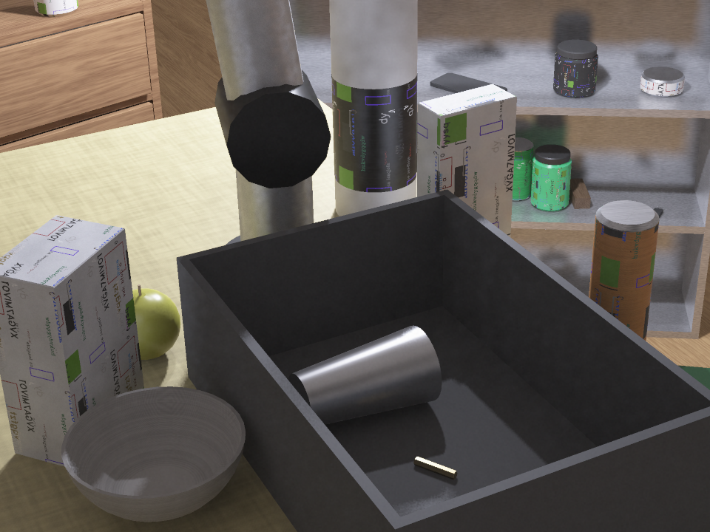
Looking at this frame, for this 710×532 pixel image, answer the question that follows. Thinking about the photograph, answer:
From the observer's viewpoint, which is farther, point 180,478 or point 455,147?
point 455,147

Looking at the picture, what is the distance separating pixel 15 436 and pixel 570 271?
2026 millimetres

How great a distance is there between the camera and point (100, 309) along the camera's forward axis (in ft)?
3.29

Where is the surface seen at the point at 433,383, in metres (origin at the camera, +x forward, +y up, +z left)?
(1.055, -0.096, -0.064)

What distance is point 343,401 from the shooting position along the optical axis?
40.50 inches

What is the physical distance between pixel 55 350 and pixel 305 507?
22.2 cm

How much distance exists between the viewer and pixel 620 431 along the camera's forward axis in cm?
99.8

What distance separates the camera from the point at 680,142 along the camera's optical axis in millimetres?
2731

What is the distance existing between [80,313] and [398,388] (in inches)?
10.14

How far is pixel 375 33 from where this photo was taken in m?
1.27

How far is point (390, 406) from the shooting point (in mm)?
1052

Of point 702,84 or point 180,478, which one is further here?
point 702,84

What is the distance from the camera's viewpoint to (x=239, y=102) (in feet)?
3.71

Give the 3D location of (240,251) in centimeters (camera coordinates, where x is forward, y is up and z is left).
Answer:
(109.2, 1.2, 9.6)

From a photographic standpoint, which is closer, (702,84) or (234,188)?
(234,188)

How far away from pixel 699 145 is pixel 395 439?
1.86 m

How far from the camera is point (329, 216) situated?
1392 millimetres
